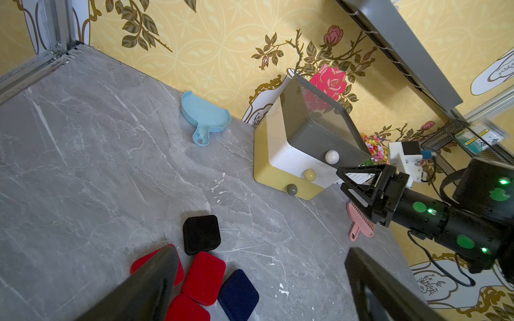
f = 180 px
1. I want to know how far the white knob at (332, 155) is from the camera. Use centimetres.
It's 38.6cm away.
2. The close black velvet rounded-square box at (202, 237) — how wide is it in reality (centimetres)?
I'd put it at 6.0cm.
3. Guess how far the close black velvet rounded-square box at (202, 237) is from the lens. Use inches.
12.1in from the camera.
